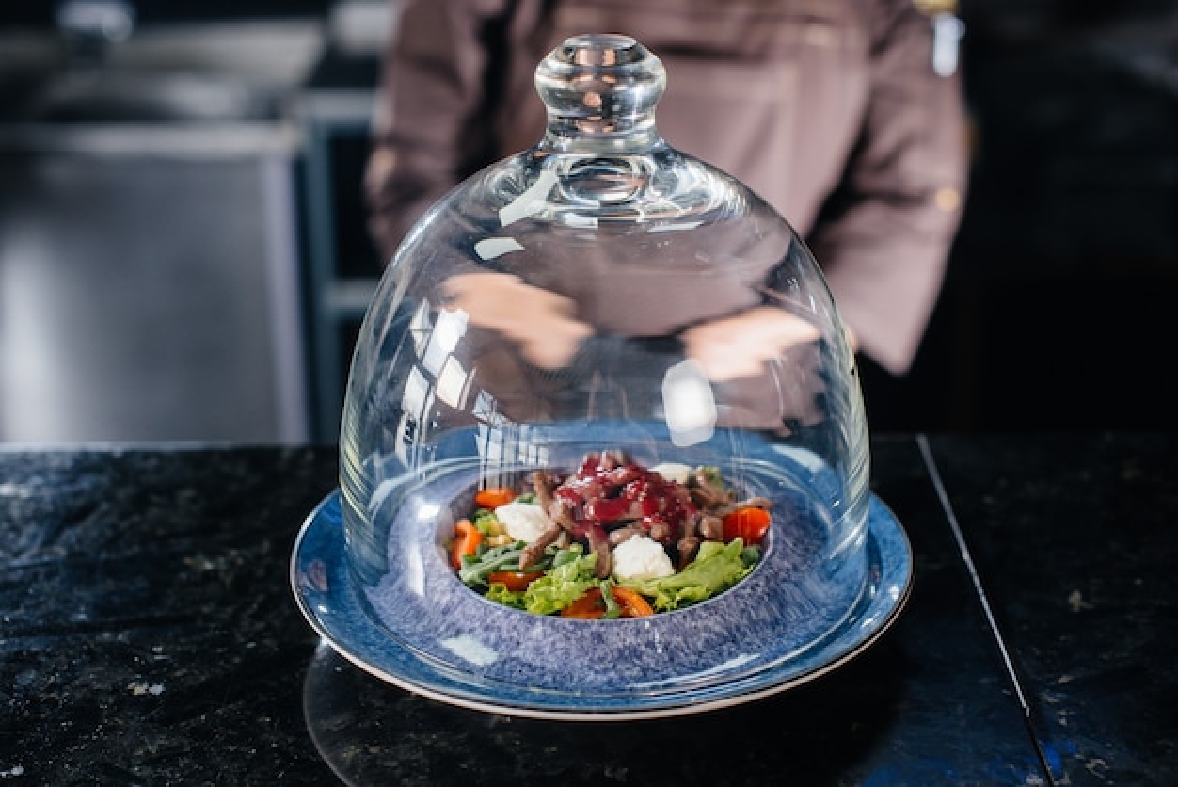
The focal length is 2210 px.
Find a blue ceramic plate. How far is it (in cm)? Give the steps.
Position in the image: (584, 690)
Opposite edges: (324, 639), (894, 616)
Apparent size = √((894 - 324)² + (639 - 616)²) = 570 px
True size ≈ 25.5 cm
Distance from the camera = focal length · true size / apparent size = 2210 · 25.5 / 570 = 98.9 cm
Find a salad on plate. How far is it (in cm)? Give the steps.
Position in the image: (610, 537)
Opposite edges: (448, 548), (768, 530)
Apparent size = √((768 - 448)² + (548 - 530)²) = 321 px
True size ≈ 14.8 cm
Distance from the camera = focal length · true size / apparent size = 2210 · 14.8 / 321 = 101.9 cm
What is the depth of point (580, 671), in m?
0.98
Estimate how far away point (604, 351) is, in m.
1.03
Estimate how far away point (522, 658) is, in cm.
98.5
